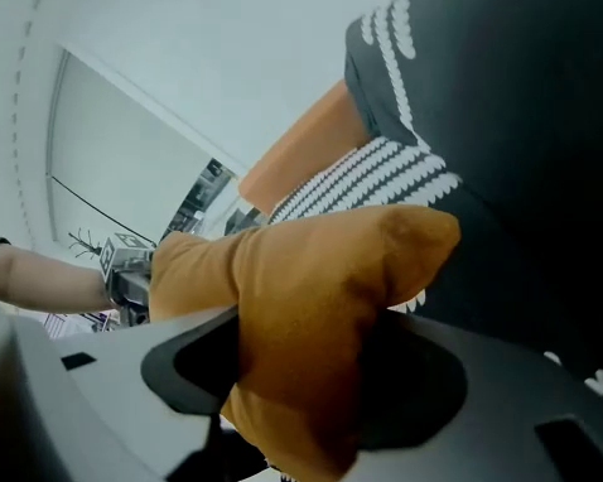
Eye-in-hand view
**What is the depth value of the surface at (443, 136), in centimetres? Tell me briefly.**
From the lens, the surface at (443, 136) is about 23.0 cm away.

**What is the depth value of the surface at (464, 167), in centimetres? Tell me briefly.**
From the lens, the surface at (464, 167) is about 22.1 cm away.

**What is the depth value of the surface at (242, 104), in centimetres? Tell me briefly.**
From the lens, the surface at (242, 104) is about 103.7 cm away.

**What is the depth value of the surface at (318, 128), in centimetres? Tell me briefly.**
From the lens, the surface at (318, 128) is about 48.0 cm away.

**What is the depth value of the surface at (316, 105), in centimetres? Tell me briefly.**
From the lens, the surface at (316, 105) is about 46.4 cm away.

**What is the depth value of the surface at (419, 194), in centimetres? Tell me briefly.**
From the lens, the surface at (419, 194) is about 29.3 cm away.

